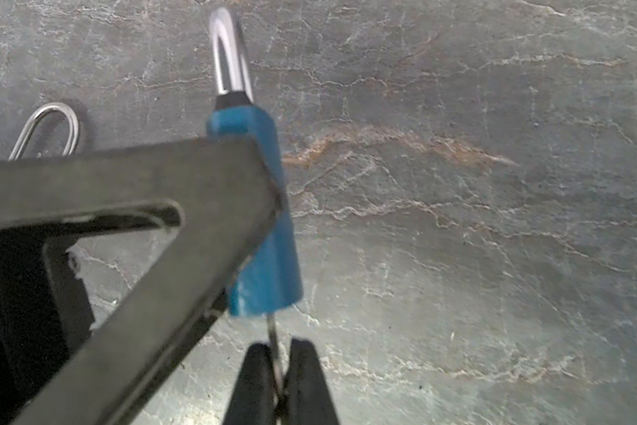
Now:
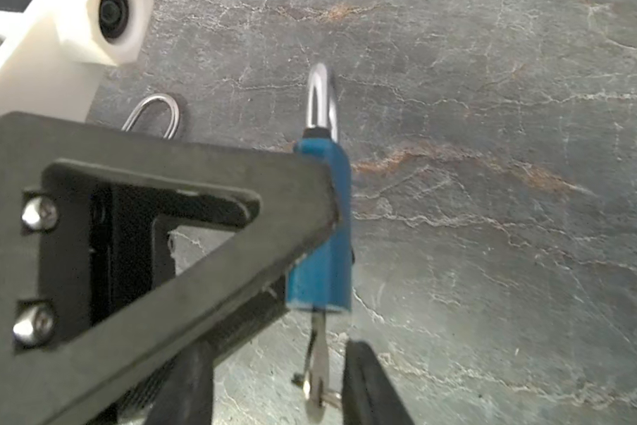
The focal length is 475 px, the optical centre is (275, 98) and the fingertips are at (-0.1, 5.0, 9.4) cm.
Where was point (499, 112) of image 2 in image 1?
[417, 87]
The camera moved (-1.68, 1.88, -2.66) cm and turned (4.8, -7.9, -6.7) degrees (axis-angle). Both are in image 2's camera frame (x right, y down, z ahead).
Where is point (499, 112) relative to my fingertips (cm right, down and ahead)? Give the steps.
Match in image 1: (417, 87)
Lens distortion: small
Corrected for the turn = (417, 87) rotated by (-4.8, 7.9, 6.7) degrees = (490, 149)
Parallax in y = 149 - 112 = 37 px
Pixels from centre = 149 - 98 = 51 px
Depth = (focal length * move down - pixels from centre * move ahead) / parallax = (475 * 1.88 - 51 * (-2.66)) / 37 = (893 - (-135.66)) / 37 = 1028.66 / 37 = 27.8 cm
Right of the camera = (x - centre x) * depth / focal length = (499 - 275) * 27.8 / 475 = 13.1 cm
Down from the camera = (y - centre y) * depth / focal length = (112 - 98) * 27.8 / 475 = 0.8 cm
Offset = (right, down, depth) - fingertips = (13.1, 0.8, 27.8) - (-0.1, 5.0, 9.4) = (13.2, -4.2, 18.4) cm
Between the fingers? no
